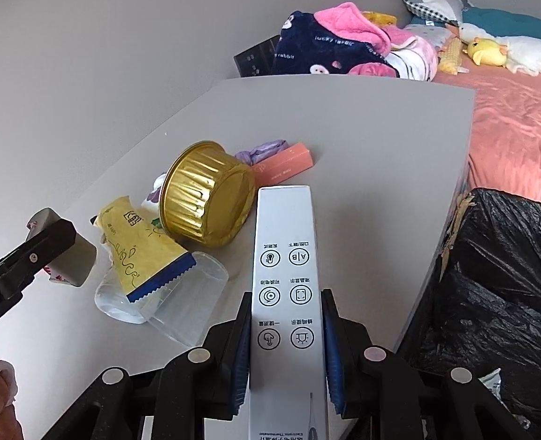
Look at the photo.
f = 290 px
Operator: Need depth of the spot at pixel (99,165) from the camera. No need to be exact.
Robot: Around 0.43 m
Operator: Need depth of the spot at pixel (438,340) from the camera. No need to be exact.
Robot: Around 0.35 m
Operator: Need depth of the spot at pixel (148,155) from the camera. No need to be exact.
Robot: Around 0.42 m
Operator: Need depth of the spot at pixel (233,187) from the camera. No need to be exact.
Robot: Around 0.20 m
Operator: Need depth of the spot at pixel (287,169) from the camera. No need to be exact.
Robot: Around 0.26 m
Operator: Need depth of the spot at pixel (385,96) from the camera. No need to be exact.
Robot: Around 0.32 m
